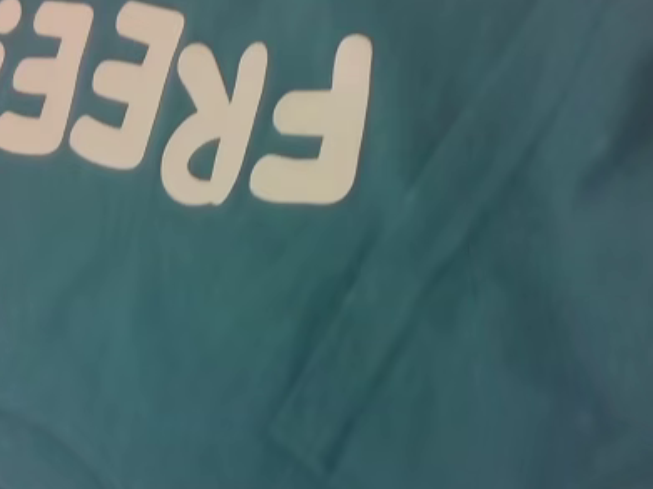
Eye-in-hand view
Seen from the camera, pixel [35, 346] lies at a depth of 12.9 inches.
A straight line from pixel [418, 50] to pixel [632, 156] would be 2.6 inches long.
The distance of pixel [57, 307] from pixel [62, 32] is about 3.9 inches.
